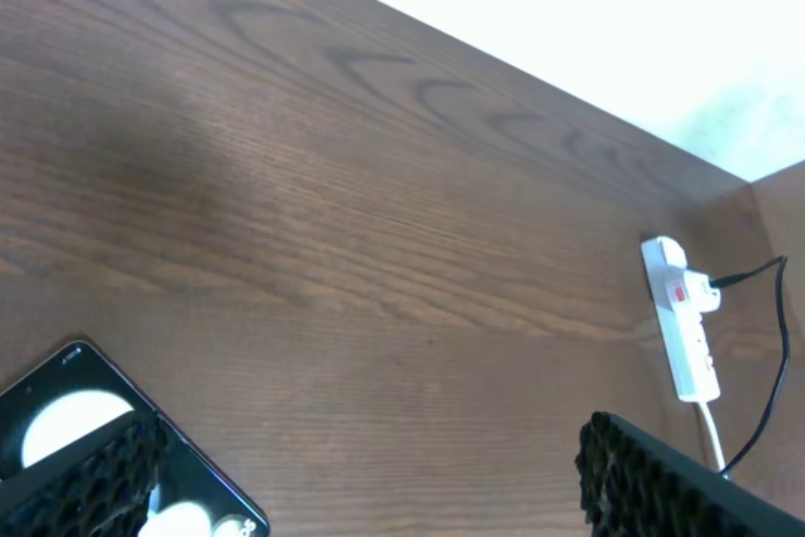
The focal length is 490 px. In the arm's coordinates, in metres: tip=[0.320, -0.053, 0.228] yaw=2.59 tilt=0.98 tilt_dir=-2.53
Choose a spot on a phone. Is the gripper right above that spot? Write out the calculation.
Phone: at (76, 393)
Going straight down, the gripper lands at: (162, 464)
Error right in the picture: about -0.051 m
Error up in the picture: about 0.034 m
Picture right, in the arm's axes = (cos(yaw), sin(yaw)) = (cos(2.59), sin(2.59)) = (-0.852, 0.524)
Picture up, in the arm's axes = (-sin(yaw), cos(yaw)) = (-0.524, -0.852)
Move = error right * picture right + error up * picture up = -0.051 * (-0.852, 0.524) + 0.034 * (-0.524, -0.852) = (0.026, -0.056) m
Goal = tip + move = (0.320, -0.053) + (0.026, -0.056) = (0.346, -0.109) m
Distance to move = sqrt(0.026^2 + (-0.056)^2) = 0.062 m
Lined up (within 0.02 m)? 0.062 >= 0.02, so no
